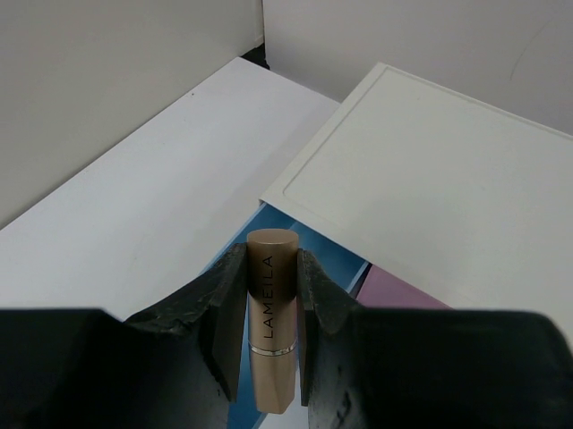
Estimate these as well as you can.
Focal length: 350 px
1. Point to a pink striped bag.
I'd need a view that shows the pink striped bag, and this one doesn't.
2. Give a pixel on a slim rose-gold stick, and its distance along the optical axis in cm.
<272, 358>, 15.0 cm
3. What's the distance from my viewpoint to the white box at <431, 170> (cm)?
~23.1 cm.
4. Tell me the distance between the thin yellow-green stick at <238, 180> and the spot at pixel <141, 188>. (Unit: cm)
I can't see the thin yellow-green stick here.
